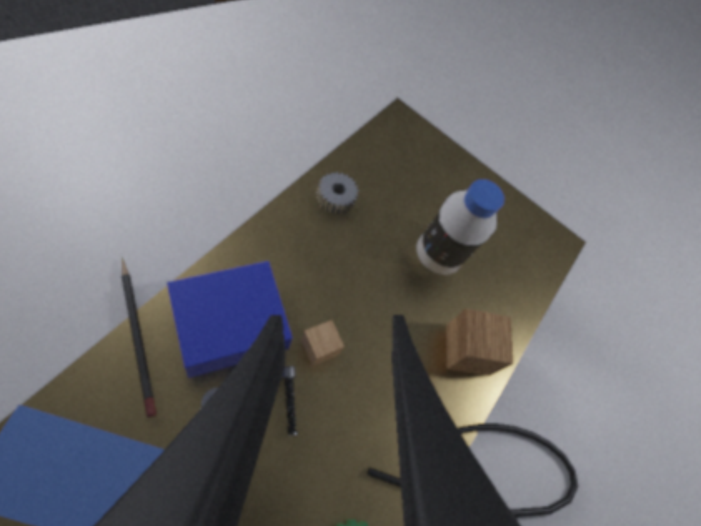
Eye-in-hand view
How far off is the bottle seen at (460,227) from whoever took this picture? Around 388 mm
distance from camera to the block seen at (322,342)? Around 371 mm
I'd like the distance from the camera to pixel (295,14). Around 578 mm
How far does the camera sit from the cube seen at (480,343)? Around 379 mm
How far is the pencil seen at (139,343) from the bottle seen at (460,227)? Around 269 mm
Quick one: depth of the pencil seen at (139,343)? Around 359 mm
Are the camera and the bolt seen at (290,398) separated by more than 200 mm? Yes
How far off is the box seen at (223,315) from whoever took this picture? Around 356 mm
